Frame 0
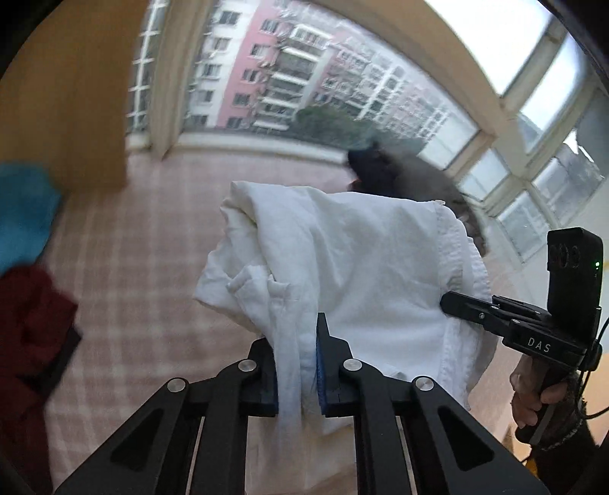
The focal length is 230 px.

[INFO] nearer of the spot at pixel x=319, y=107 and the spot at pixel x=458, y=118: The spot at pixel x=319, y=107.
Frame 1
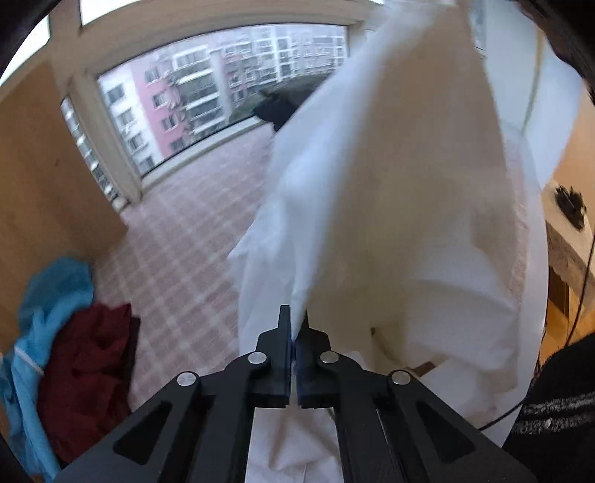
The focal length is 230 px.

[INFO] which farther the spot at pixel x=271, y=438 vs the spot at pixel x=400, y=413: The spot at pixel x=271, y=438.
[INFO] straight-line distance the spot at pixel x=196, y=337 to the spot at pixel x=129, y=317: 109 millimetres.
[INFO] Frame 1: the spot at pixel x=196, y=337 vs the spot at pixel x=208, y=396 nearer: The spot at pixel x=208, y=396.
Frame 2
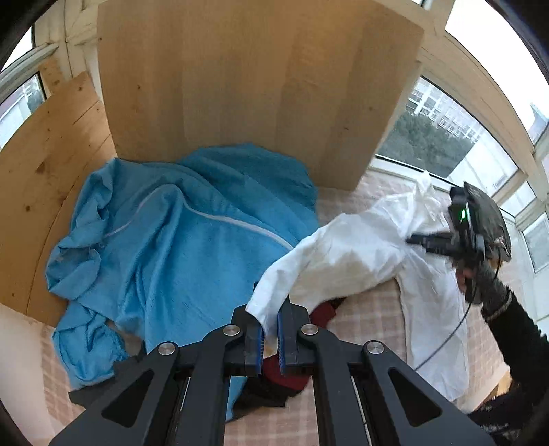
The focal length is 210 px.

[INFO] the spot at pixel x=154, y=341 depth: 165 millimetres.
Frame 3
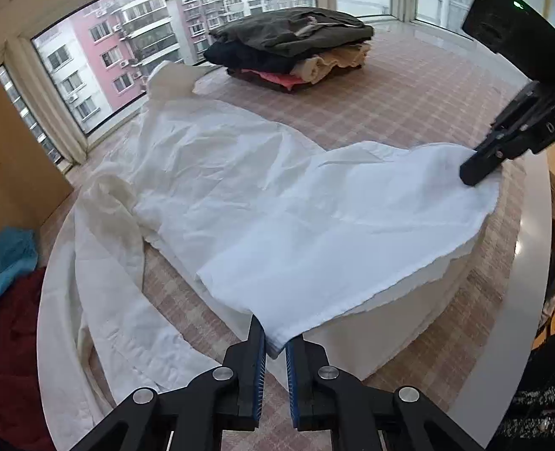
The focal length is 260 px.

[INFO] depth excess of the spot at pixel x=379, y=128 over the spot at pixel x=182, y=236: 115 millimetres.
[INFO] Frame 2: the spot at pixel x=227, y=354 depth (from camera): 68 millimetres.
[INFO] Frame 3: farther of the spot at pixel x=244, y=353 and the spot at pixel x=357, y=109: The spot at pixel x=357, y=109.
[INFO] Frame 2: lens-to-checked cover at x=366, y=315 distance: 310 millimetres.
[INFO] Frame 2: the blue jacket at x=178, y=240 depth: 235 millimetres.
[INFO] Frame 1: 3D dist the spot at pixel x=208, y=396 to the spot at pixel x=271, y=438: 183 millimetres.
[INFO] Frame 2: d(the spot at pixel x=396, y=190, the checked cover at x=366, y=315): 344 millimetres.
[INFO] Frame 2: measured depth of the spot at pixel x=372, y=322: 306 millimetres.
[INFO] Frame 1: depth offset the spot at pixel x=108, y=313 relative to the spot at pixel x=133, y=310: -44 millimetres.
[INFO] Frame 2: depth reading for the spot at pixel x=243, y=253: 218 millimetres.
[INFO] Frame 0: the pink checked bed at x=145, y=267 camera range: 207 millimetres.
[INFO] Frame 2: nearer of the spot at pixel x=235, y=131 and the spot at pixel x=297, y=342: The spot at pixel x=297, y=342.
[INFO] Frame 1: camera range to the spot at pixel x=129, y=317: 247 millimetres.
